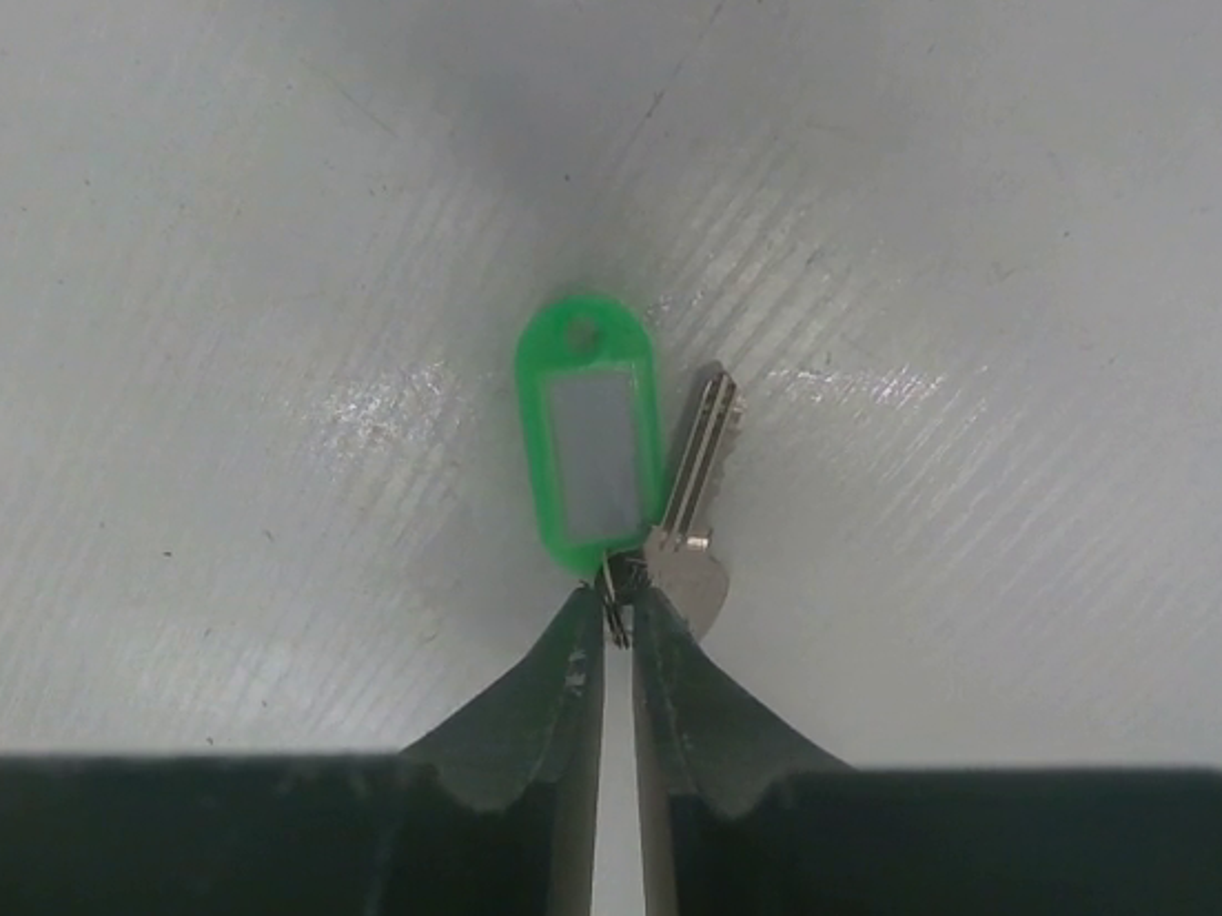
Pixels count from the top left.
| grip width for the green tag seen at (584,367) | 2.2 cm |
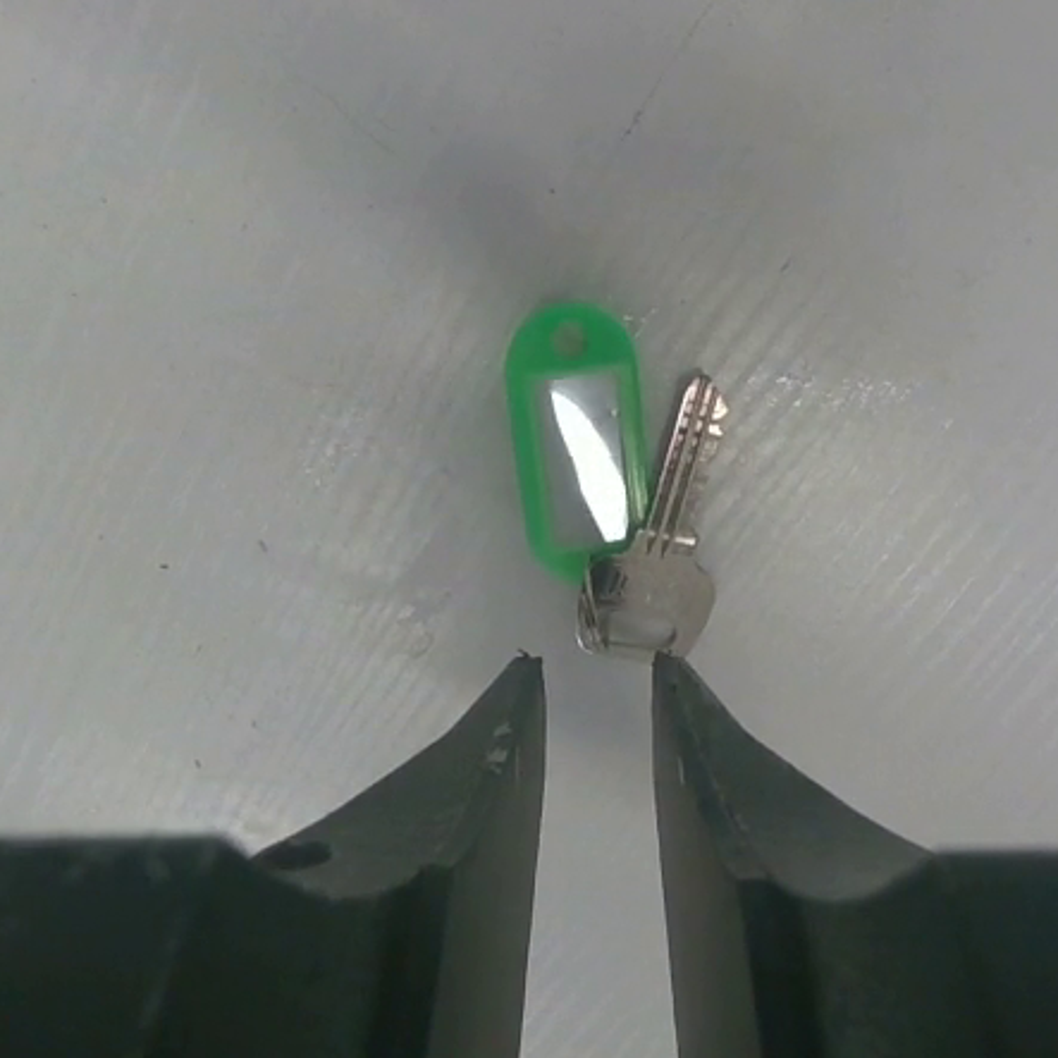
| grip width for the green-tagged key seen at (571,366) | 2.2 cm |
